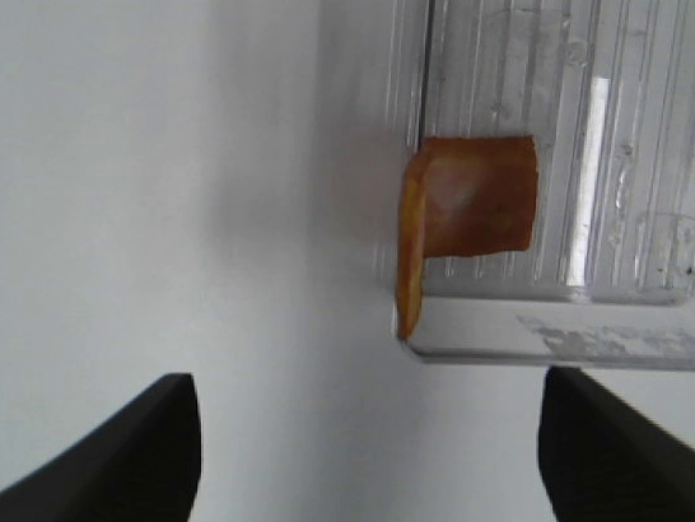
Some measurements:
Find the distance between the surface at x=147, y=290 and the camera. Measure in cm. 23 cm
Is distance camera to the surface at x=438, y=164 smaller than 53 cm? yes
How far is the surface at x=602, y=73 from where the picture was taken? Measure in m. 0.23 m
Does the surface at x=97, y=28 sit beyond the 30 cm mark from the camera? no
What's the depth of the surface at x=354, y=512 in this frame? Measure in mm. 252 mm
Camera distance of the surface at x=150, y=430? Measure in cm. 10 cm
